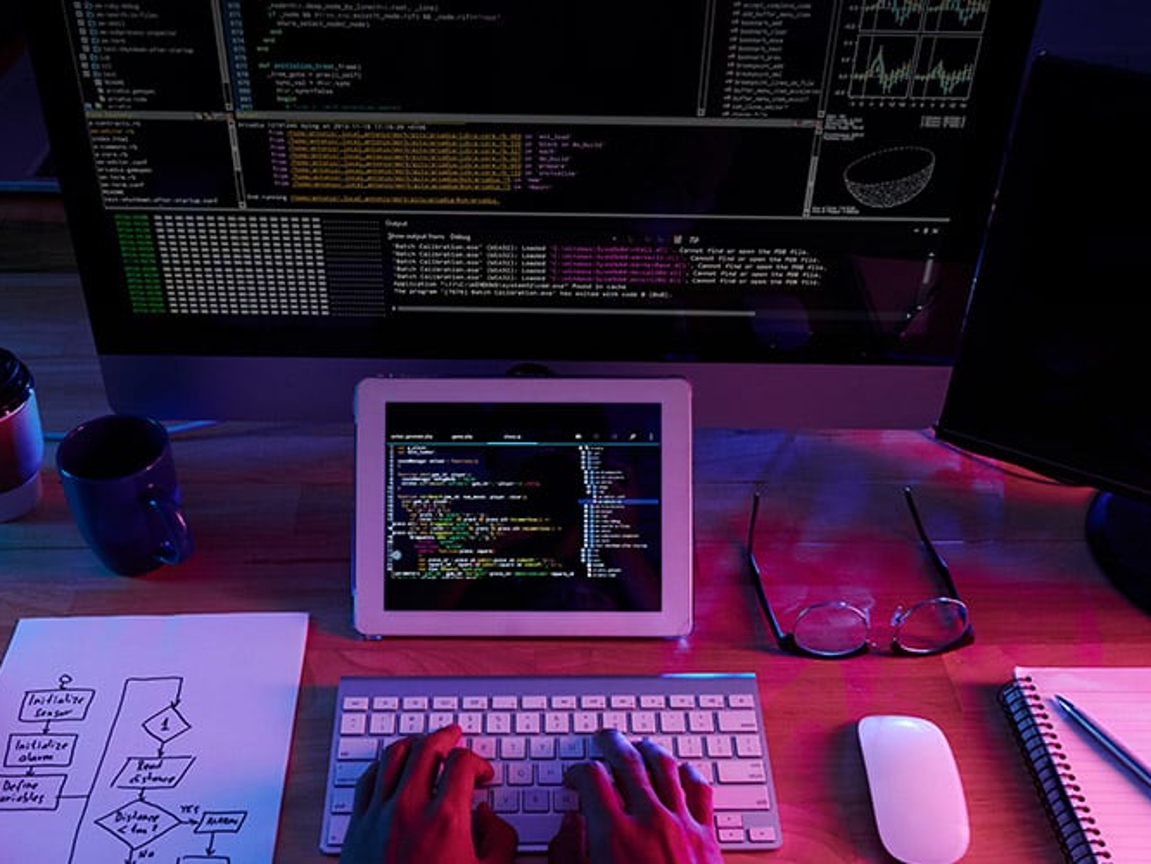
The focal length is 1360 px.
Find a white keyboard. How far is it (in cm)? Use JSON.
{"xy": [564, 740], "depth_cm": 85.1}
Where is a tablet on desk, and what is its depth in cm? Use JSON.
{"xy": [521, 507], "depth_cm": 93.2}
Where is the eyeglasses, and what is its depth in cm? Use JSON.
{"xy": [854, 617], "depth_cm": 96.1}
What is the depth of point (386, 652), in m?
0.929
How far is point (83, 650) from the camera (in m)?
0.919
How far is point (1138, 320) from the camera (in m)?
0.865
